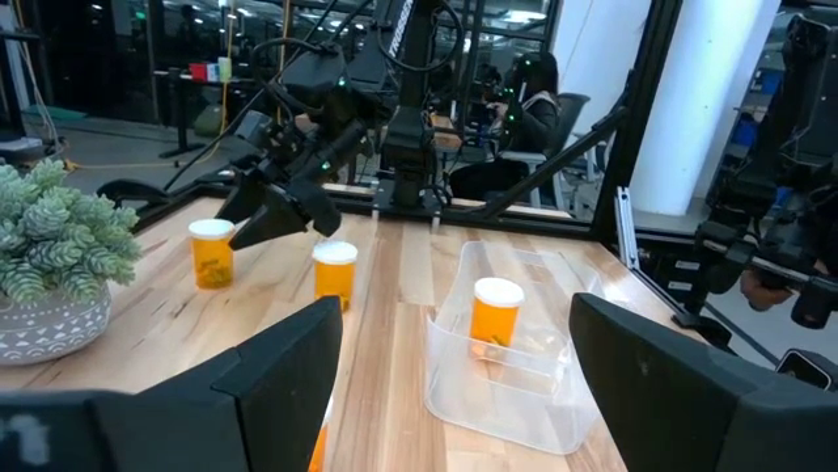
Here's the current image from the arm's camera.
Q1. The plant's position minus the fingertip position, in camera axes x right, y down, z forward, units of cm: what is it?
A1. (-26.5, -1.4, 19.2)

